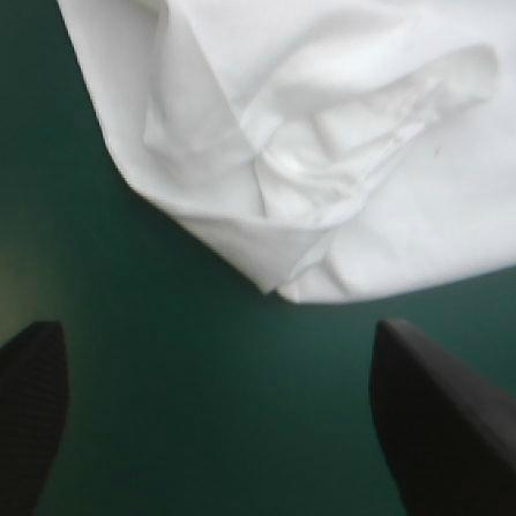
> Looking at the wrist feed, should the fingers be moved up or down to point at the cloth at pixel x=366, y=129?
up
> What lateral offset separates the cloth from the gripper's fingertips?
right by 6.8 cm
> Along the approach axis only, how far from the fingertips to the cloth?
roughly 15.5 cm
